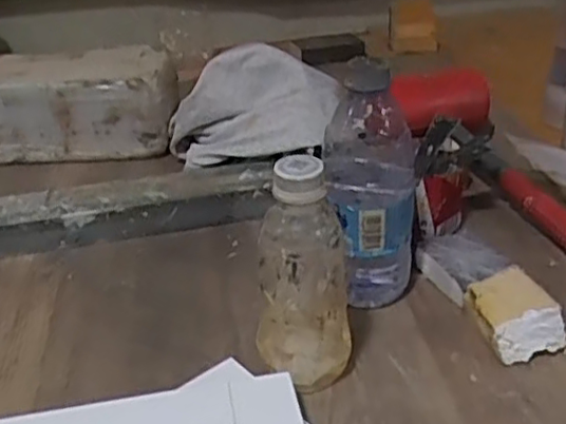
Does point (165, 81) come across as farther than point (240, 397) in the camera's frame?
Yes

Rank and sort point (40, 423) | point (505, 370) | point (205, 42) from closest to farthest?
point (40, 423) < point (505, 370) < point (205, 42)

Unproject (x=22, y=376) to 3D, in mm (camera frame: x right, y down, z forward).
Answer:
(-196, 124, 514)

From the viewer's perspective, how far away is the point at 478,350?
1.670 ft

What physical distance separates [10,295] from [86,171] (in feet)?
0.86

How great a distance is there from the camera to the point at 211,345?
52.7 cm

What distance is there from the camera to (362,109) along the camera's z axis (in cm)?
49.6

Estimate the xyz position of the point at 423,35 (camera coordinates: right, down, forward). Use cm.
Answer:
(23.3, -29.3, 115.1)

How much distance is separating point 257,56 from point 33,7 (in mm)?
705

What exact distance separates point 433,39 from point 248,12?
0.37 metres

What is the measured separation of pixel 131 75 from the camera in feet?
2.57

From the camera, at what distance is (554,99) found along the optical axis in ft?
2.80

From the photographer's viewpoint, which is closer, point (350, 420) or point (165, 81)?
point (350, 420)

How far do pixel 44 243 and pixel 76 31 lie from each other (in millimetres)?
649

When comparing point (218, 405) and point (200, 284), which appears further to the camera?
point (200, 284)

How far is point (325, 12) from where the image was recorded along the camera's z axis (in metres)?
1.33

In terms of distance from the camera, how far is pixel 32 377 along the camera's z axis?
1.684 feet

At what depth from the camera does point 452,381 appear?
19.12 inches

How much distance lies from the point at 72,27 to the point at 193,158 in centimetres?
57.8

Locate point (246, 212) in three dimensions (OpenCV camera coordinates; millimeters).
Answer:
(-36, 1, 671)

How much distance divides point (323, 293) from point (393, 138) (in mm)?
137

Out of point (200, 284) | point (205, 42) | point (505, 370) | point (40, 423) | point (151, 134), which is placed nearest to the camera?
point (40, 423)

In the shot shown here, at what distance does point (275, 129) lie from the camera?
27.27 inches
